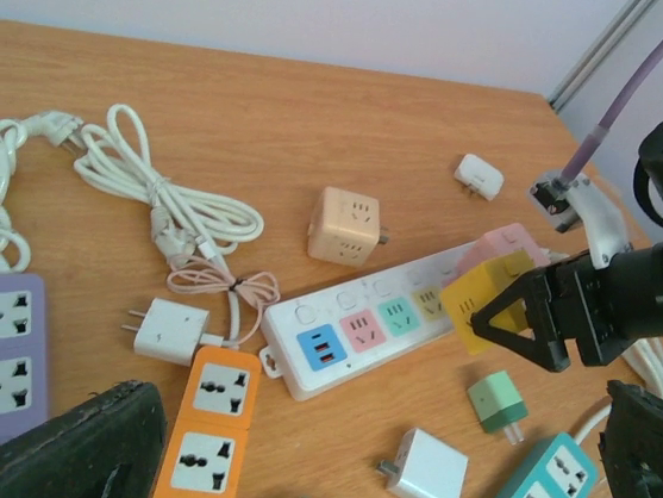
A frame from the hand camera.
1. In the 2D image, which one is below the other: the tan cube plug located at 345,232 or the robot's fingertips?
the robot's fingertips
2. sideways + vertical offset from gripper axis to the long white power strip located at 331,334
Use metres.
0.043 m to the left and 0.168 m down
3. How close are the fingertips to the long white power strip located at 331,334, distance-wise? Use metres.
0.303 m
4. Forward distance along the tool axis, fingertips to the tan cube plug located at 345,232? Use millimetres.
322 mm
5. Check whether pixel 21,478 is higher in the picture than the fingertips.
no
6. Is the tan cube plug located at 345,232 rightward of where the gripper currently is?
no
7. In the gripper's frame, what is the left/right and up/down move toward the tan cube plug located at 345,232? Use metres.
0.035 m to the left and 0.107 m down
